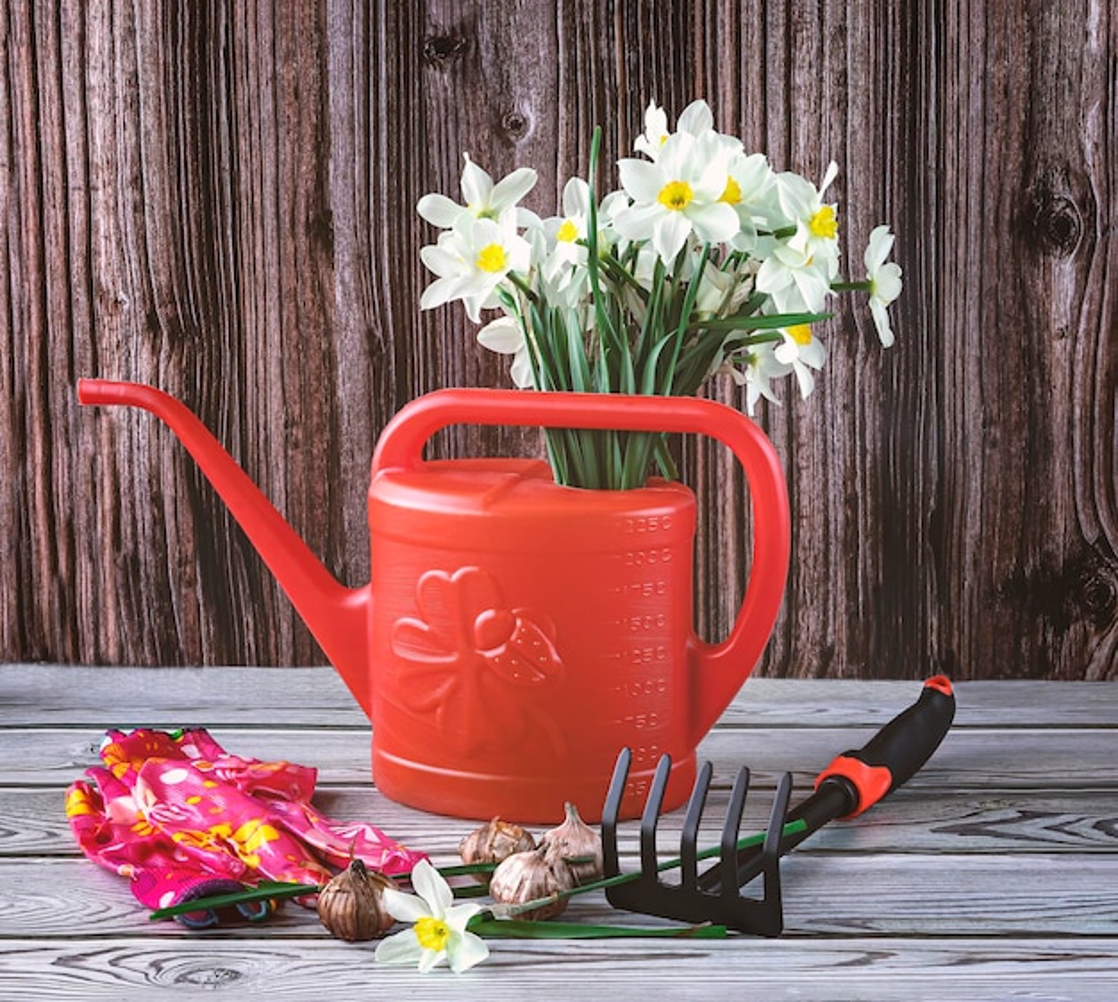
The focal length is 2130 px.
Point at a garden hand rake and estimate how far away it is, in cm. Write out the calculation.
Pixel: (781, 829)
Edges: (609, 901), (952, 718)
Size in pixels = sqrt((952 - 609)^2 + (901 - 718)^2) = 389 px
True size: about 18.0 cm
Depth = focal length * true size / size in pixels = 2130 * 18.0 / 389 = 98.6 cm
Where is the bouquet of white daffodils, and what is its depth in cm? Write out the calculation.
Pixel: (650, 279)
Edges: (422, 300), (893, 265)
Size in pixels = sqrt((893 - 422)^2 + (300 - 265)^2) = 472 px
True size: about 23.4 cm
Depth = focal length * true size / size in pixels = 2130 * 23.4 / 472 = 105.6 cm
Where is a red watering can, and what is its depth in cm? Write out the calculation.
Pixel: (518, 604)
Edges: (79, 395), (749, 668)
Size in pixels = sqrt((749 - 79)^2 + (668 - 395)^2) = 723 px
True size: about 35.4 cm
Depth = focal length * true size / size in pixels = 2130 * 35.4 / 723 = 104.3 cm
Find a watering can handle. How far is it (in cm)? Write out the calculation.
Pixel: (638, 418)
Edges: (438, 390), (781, 586)
Size in pixels = sqrt((781 - 438)^2 + (586 - 390)^2) = 395 px
True size: about 19.4 cm
Depth = focal length * true size / size in pixels = 2130 * 19.4 / 395 = 104.6 cm
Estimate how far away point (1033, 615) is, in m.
1.312
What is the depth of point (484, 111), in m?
1.277
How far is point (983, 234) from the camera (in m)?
1.273
